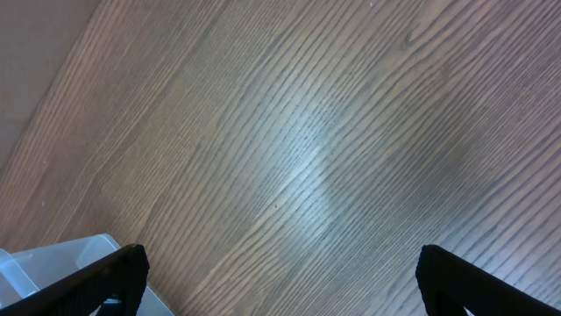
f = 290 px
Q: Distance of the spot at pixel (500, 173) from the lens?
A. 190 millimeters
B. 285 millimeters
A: B.
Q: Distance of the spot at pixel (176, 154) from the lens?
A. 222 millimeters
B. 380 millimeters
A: B.
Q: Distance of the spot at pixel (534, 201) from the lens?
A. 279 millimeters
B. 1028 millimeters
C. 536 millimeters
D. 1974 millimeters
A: A.
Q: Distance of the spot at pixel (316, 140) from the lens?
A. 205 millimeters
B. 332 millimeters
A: B.
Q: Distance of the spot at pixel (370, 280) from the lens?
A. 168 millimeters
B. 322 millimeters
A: B.
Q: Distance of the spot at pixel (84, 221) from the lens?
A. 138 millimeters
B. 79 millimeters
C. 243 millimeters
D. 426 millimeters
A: D.
